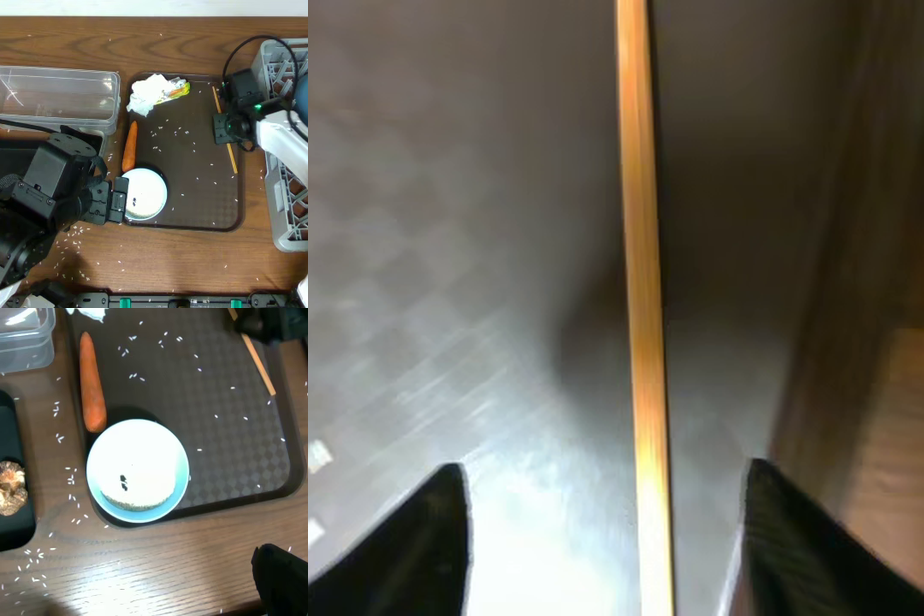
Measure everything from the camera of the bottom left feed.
open gripper how much for the white bowl near (137, 470)? (in inches)
approx. 4.7 inches
